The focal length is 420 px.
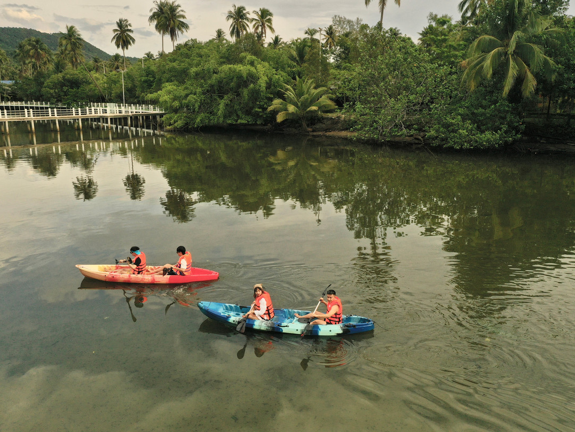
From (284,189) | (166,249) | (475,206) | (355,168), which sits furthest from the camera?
(355,168)

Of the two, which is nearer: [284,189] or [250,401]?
[250,401]

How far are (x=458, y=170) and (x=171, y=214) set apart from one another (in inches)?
699

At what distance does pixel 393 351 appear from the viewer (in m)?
8.04

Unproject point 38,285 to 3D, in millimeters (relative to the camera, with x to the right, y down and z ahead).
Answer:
(-6574, 1826, 11003)

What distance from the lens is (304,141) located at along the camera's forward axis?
4269cm

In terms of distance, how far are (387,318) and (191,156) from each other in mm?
26215

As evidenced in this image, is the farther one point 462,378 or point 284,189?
point 284,189

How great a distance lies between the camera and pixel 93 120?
230 feet

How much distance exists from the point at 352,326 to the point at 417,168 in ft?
65.9

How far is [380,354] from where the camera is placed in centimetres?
802

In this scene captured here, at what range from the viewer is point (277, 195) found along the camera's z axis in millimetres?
20421

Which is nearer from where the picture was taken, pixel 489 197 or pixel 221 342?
pixel 221 342

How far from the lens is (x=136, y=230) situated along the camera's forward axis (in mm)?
15129

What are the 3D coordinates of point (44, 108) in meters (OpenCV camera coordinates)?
(-40.53, -17.95, 69.47)

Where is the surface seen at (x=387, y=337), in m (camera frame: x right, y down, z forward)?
(2.04, 2.48, 8.52)

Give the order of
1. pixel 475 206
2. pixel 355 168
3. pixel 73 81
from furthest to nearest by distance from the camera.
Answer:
pixel 73 81, pixel 355 168, pixel 475 206

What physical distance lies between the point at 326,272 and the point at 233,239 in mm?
3941

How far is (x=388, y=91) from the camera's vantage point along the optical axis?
118ft

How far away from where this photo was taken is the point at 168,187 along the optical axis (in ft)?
71.6

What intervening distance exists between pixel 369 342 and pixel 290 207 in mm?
10404

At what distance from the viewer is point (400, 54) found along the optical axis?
112ft

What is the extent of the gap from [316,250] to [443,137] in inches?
927
